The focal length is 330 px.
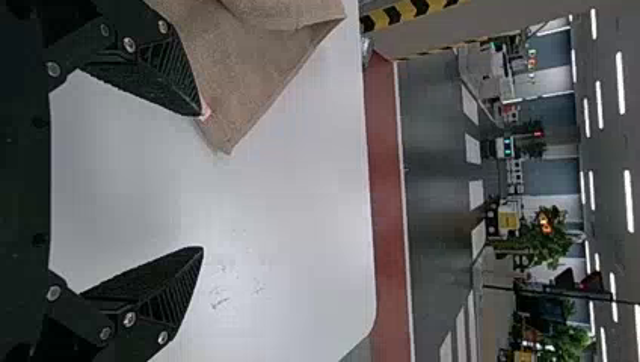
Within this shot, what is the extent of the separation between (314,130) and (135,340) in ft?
1.07

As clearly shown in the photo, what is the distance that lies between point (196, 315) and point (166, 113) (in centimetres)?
16.5

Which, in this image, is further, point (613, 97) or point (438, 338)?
point (613, 97)

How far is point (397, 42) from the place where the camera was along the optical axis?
2.57 metres

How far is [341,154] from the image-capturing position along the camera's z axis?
0.48m

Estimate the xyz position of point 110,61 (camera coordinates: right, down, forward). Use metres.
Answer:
(-0.096, -0.053, 0.146)

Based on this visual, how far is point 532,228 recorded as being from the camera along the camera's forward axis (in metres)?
8.45

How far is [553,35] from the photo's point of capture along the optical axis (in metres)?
11.75

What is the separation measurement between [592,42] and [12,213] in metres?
11.90

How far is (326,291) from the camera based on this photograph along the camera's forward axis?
42.9 centimetres

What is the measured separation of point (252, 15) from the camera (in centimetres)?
27.3

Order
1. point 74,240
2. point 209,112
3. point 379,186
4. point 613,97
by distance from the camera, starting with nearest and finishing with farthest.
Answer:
point 74,240 < point 209,112 < point 379,186 < point 613,97

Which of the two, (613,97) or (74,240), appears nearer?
(74,240)

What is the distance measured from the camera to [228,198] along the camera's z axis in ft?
1.00

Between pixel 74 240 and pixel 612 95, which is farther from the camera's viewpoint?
pixel 612 95

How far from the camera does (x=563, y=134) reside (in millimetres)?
12364

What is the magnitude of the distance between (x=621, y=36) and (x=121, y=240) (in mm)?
9193

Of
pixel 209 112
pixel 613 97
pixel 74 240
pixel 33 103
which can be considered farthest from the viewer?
pixel 613 97

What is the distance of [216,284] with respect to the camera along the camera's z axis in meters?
0.29

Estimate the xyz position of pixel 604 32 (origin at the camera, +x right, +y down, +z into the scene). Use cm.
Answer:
(653.3, -344.6, 760.7)

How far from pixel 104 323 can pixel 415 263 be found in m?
3.43

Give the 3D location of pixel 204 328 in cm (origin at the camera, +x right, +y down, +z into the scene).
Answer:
(-10.1, 12.4, 27.2)

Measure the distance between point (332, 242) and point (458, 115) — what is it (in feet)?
19.42
